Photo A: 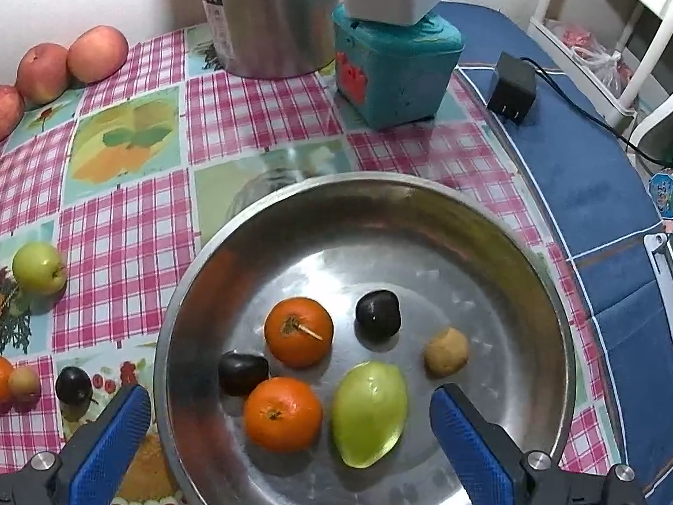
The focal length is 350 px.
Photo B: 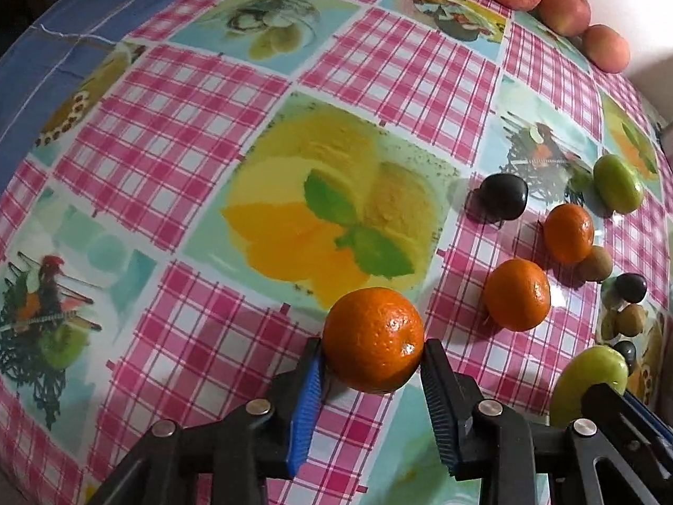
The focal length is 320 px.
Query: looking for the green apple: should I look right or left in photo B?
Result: right
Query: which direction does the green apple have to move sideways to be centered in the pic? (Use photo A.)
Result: right
